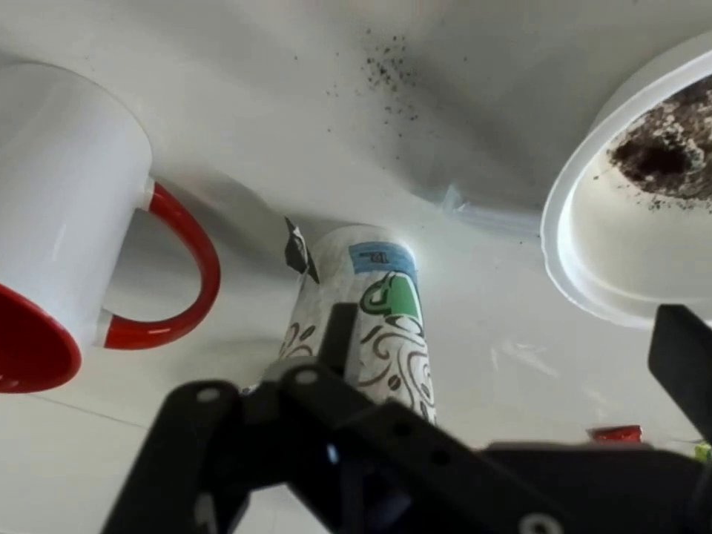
the surface at [596, 49] ↔ the surface at [259, 57] distance	13.3 centimeters
the surface at [348, 130] depth (from camera)	24.6 centimeters
range the surface at [32, 25] to the surface at [248, 396]	19.0 centimeters
distance between the surface at [610, 314] and the surface at [348, 130]	14.7 centimeters
the surface at [248, 396] camera range	11.8 centimeters
